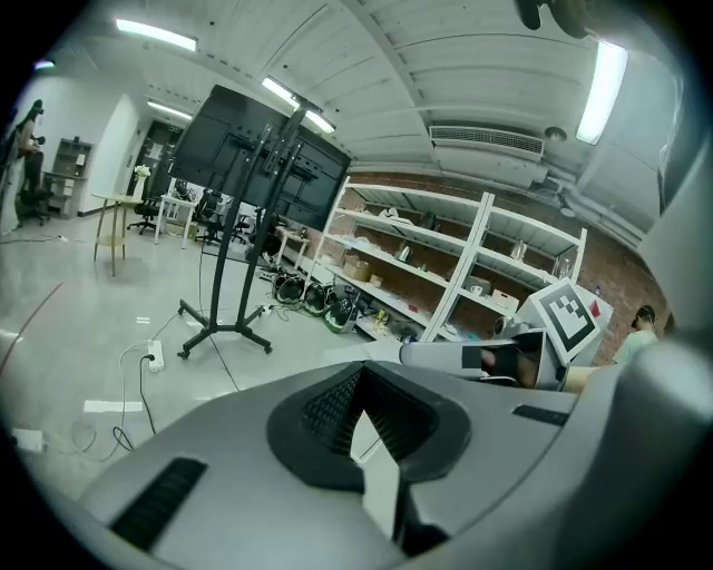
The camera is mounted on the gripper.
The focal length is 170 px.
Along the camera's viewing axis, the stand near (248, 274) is 103 cm out.
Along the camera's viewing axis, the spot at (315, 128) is 246 cm out.
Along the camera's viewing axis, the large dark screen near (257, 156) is 78 cm out.
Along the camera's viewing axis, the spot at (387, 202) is 259 cm out.
